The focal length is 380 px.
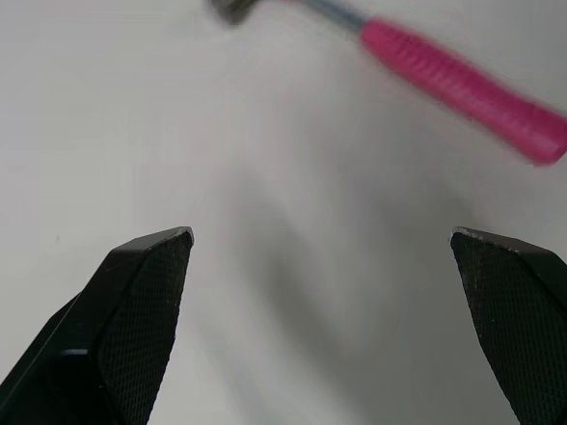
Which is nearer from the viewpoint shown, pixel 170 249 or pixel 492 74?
pixel 170 249

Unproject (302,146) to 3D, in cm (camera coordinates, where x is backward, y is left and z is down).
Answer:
(-16.4, -0.8, -2.8)

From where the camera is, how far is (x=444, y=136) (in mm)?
155

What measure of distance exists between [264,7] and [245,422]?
0.596ft

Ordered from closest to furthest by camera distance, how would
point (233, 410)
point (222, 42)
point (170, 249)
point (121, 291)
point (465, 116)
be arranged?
1. point (121, 291)
2. point (170, 249)
3. point (233, 410)
4. point (465, 116)
5. point (222, 42)

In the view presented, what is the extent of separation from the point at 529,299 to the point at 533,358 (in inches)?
0.40

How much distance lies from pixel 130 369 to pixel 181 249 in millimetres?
35

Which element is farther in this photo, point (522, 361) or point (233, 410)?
point (233, 410)

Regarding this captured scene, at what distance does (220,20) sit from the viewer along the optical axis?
187 millimetres

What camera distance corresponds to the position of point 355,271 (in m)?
0.146

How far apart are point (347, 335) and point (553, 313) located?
85 millimetres

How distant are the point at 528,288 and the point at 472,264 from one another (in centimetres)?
2.2

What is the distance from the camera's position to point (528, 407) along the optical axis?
0.223 ft

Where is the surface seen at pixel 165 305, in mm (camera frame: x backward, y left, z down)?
(-82, 25, 20)

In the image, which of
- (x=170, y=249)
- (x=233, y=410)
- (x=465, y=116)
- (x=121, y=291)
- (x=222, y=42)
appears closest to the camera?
(x=121, y=291)

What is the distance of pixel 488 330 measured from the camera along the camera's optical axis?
0.082 metres

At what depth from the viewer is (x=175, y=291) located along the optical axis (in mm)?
89

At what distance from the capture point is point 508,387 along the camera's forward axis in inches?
2.93

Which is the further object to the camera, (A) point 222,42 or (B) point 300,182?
(A) point 222,42

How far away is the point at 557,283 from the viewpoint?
6.5 cm

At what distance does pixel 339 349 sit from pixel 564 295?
8.9 centimetres

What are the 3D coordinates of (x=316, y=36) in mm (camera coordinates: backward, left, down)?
(-177, -16, -83)

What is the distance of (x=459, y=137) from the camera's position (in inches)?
6.06
